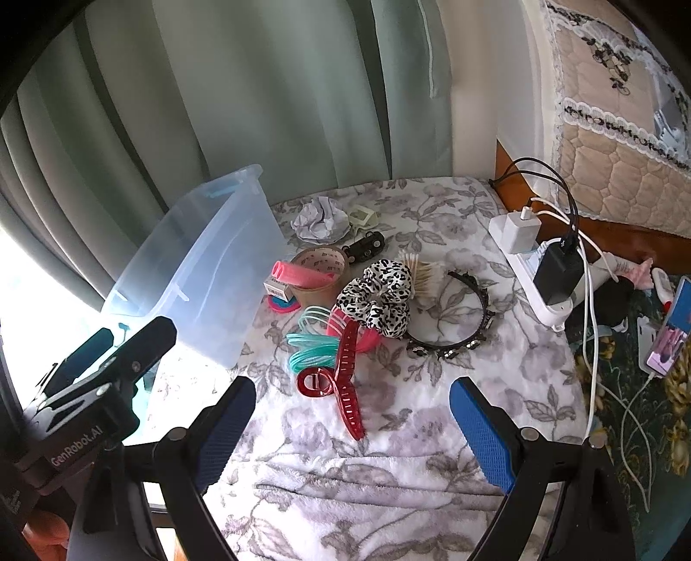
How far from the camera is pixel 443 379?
26.5cm

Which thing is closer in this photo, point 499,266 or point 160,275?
point 499,266

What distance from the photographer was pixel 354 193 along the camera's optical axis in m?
0.510

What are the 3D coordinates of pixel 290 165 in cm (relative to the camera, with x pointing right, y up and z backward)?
(-11.9, 27.6, -47.1)

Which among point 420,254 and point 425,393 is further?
point 420,254

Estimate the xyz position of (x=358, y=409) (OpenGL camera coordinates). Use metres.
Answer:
(0.009, -0.111, -0.266)

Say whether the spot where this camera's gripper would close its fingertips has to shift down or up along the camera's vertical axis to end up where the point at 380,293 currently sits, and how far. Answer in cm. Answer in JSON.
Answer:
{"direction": "up", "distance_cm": 4.8}

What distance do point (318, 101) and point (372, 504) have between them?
54.2cm

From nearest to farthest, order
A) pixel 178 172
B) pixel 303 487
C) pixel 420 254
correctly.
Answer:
pixel 303 487 → pixel 420 254 → pixel 178 172

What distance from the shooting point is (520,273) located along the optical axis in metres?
0.297

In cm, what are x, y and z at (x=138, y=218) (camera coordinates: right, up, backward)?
(-42.7, 17.3, -38.9)

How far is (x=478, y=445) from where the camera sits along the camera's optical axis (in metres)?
0.078

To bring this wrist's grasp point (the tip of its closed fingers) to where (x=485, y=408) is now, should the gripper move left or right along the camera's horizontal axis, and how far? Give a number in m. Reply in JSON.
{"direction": "right", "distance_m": 0.048}

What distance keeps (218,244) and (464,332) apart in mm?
317

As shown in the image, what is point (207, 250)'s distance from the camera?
0.274 m

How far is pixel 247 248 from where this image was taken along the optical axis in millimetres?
363

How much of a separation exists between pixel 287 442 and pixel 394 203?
42.5 centimetres

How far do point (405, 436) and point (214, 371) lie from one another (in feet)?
0.931

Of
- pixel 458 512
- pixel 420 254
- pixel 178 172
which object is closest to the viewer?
pixel 458 512

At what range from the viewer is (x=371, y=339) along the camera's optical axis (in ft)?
0.962

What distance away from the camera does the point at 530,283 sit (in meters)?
0.276

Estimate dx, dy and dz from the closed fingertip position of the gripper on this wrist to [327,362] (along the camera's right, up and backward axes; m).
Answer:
(-0.025, -0.024, -0.144)

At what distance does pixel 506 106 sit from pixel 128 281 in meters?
0.656

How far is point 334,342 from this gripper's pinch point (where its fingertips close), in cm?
14.2

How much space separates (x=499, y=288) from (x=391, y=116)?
33.2 cm

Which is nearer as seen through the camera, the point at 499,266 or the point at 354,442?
the point at 354,442

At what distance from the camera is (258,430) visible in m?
0.284
